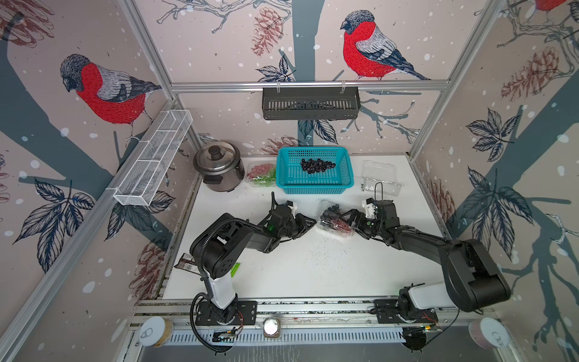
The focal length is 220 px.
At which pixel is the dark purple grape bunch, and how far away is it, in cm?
(311, 166), 114.6 cm
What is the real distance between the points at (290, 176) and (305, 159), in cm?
12.1
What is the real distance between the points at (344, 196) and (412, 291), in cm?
49.1
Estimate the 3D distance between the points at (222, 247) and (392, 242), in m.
0.506
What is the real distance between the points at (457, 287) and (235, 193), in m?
0.907
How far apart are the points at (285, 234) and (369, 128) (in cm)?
72.6
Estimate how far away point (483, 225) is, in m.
0.772
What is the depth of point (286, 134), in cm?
118.4
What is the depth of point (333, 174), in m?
1.151
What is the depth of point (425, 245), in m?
0.558
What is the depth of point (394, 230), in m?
0.687
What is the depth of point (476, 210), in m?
0.803
